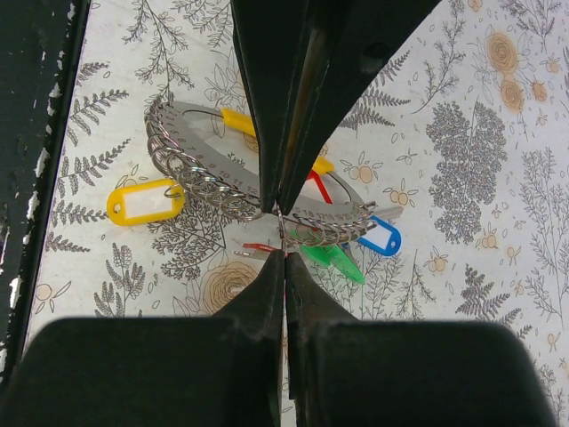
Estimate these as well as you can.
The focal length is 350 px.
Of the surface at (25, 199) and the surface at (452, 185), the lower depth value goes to the surface at (25, 199).
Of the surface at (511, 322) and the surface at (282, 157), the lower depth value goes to the surface at (282, 157).
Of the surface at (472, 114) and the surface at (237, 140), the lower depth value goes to the surface at (237, 140).
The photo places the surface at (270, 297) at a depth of ninety-four millimetres.
